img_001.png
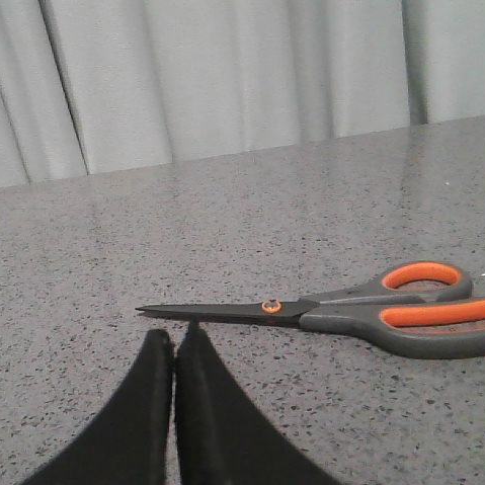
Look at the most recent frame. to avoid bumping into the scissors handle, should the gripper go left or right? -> left
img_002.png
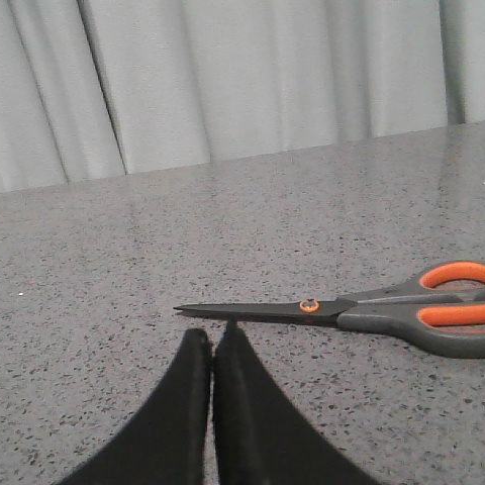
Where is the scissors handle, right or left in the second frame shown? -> right
